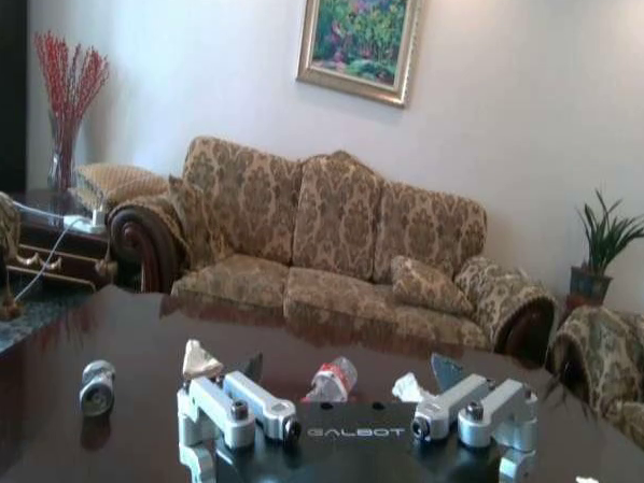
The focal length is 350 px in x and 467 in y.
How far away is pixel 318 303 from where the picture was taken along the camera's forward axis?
1.716m

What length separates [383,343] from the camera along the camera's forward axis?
128.0 cm

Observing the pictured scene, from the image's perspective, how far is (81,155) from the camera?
8.173 ft

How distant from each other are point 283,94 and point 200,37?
637mm

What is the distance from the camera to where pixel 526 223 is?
2698 millimetres

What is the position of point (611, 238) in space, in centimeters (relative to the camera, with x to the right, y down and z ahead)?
(208.8, -1.7, 247.8)

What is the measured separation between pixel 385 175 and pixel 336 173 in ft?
1.517

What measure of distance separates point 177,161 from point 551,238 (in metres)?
2.890

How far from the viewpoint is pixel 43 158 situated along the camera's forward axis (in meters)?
2.486

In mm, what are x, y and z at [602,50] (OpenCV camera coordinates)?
(2106, -1078, 2594)

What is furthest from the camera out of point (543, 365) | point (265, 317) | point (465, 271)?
point (465, 271)

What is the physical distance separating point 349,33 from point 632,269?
2670 millimetres

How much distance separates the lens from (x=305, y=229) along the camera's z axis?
230.1 centimetres

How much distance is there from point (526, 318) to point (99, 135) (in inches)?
112.55

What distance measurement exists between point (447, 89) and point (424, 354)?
1.825m

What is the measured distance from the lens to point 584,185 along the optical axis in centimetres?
269.4

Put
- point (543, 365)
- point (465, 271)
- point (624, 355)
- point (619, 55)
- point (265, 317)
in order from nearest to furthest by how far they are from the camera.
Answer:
point (265, 317) → point (624, 355) → point (543, 365) → point (465, 271) → point (619, 55)

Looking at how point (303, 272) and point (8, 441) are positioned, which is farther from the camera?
point (303, 272)

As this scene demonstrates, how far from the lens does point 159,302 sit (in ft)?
4.051

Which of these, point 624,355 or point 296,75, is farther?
point 296,75

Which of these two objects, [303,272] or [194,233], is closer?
[194,233]

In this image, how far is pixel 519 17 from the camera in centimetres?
254.4

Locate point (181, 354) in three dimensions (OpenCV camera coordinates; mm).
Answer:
(-380, 230, 949)
